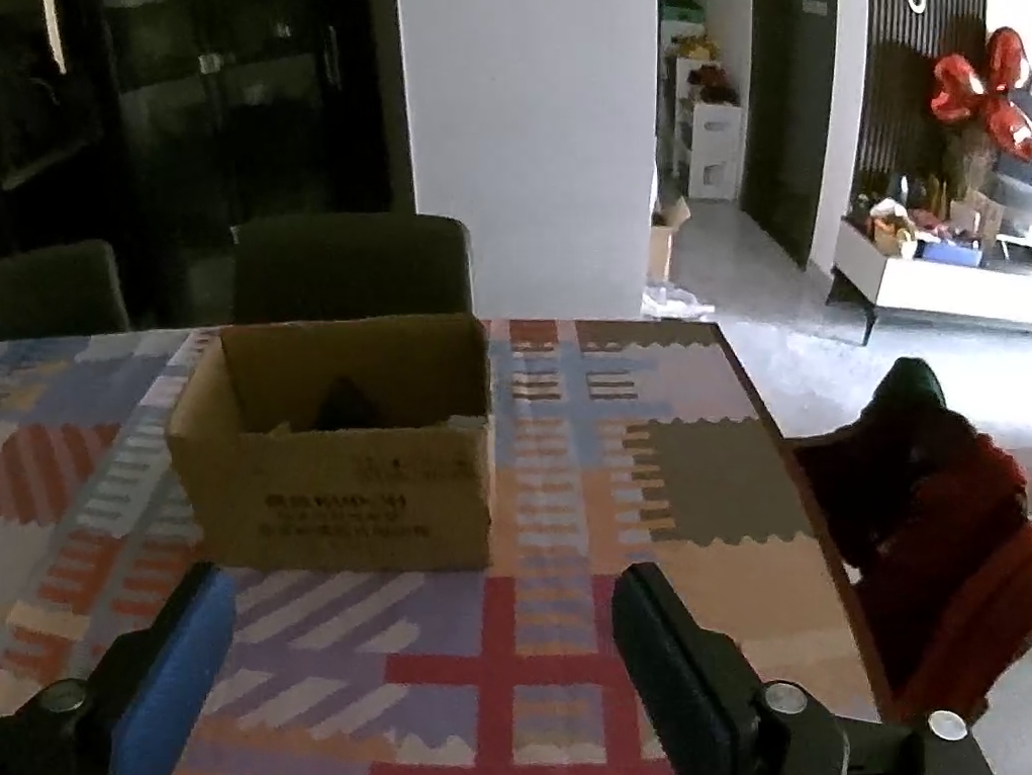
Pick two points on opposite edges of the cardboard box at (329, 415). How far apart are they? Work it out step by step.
Real size ≈ 20.5 cm
Opposite edges: (329, 323), (329, 569)
Size in the image = 569 - 323 = 246 px
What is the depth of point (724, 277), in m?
2.517
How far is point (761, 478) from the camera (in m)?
0.538
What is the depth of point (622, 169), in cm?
141.8
